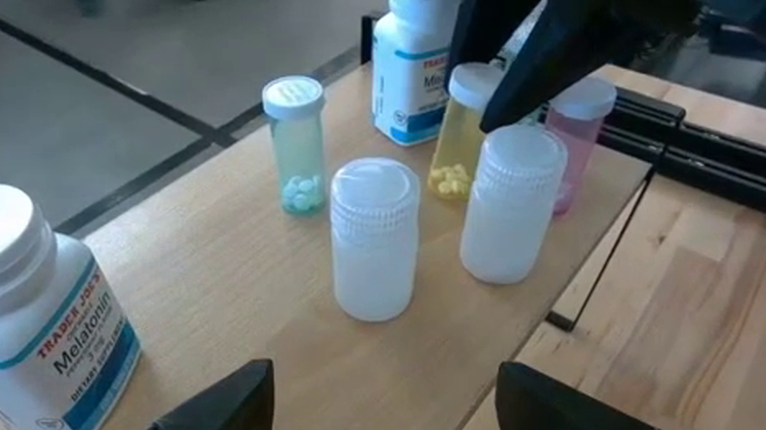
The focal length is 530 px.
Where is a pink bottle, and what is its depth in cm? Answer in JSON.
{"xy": [579, 109], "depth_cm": 22.3}
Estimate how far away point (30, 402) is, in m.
0.164
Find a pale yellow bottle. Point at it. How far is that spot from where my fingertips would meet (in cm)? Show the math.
Where the fingertips would meet: pixel (397, 388), depth ≈ 11.0 cm
Pale yellow bottle: pixel (478, 76), depth ≈ 21.5 cm
Forward = object depth − fingertip depth = 21.5 − 11.0 = 10.5 cm
Right of the fingertips ≈ 4.3 cm
Down from the fingertips ≈ -10.8 cm
Total distance = √(forward² + right² + down²) = √(10.5² + 4.3² + (-10.8)²) = 15.7 cm
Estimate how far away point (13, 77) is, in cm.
231.8
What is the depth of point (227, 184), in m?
0.284
